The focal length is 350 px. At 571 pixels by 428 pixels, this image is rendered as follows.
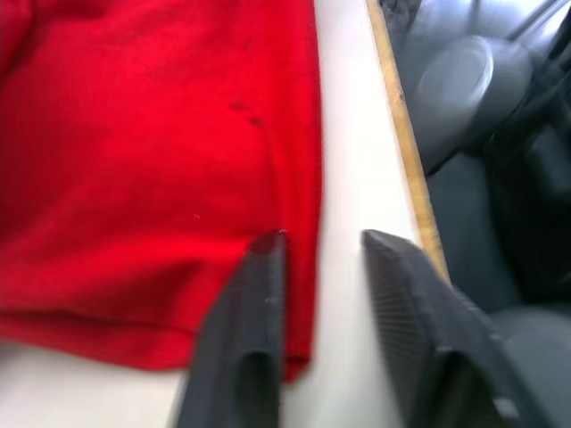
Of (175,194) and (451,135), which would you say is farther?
(451,135)

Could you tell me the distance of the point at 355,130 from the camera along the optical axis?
0.414ft

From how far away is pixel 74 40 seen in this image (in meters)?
0.14

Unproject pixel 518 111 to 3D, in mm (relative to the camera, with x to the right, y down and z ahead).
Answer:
(191, -83, 284)

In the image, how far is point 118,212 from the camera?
0.328ft

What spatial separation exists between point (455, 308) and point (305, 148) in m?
0.06

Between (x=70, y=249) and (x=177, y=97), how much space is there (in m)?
0.07

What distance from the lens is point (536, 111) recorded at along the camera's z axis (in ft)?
0.87

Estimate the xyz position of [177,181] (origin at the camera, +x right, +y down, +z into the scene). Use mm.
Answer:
(-33, -10, 107)

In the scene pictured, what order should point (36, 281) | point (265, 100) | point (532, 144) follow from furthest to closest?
point (532, 144), point (265, 100), point (36, 281)

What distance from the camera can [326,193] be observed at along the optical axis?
4.64 inches

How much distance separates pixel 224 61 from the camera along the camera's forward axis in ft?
0.46

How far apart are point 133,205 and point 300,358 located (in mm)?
63

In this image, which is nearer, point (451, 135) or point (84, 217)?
point (84, 217)

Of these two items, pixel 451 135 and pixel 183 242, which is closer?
pixel 183 242

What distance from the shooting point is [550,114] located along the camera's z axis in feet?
0.83

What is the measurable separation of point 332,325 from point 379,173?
52 mm

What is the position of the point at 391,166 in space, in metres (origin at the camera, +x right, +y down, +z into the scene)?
(0.035, -0.016, 0.118)

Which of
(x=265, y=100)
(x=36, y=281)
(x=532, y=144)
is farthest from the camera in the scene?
(x=532, y=144)

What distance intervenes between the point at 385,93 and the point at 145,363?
120 millimetres

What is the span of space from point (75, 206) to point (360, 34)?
127 mm

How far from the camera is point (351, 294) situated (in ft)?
0.32

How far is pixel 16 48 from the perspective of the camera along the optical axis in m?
0.14
